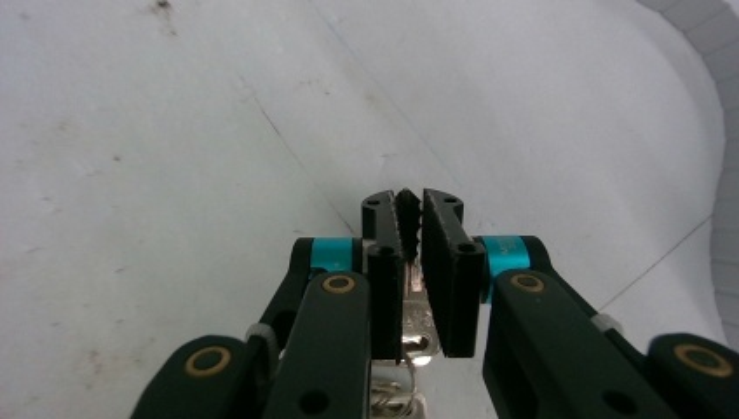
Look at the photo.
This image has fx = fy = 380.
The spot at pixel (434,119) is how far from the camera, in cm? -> 12.4 cm
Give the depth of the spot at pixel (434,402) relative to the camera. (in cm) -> 12.2 cm
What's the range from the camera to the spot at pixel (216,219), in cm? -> 12.2 cm
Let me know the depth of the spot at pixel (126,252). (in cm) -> 12.1 cm
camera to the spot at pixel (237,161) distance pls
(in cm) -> 12.2 cm
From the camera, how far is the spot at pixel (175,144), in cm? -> 12.2 cm
